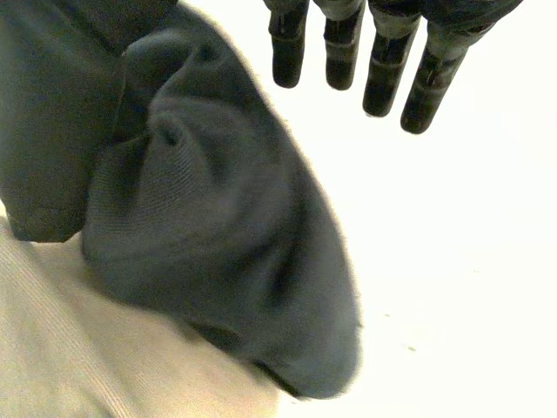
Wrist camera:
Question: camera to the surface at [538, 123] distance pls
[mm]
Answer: It's roughly 523 mm from the lens.

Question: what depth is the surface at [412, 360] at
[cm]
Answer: Its depth is about 46.3 cm.

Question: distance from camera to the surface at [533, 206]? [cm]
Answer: The surface at [533, 206] sits about 49.0 cm away.

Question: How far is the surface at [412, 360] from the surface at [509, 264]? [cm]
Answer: Close to 19.1 cm.

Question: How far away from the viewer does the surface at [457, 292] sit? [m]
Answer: Approximately 0.476 m.

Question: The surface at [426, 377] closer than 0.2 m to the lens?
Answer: No

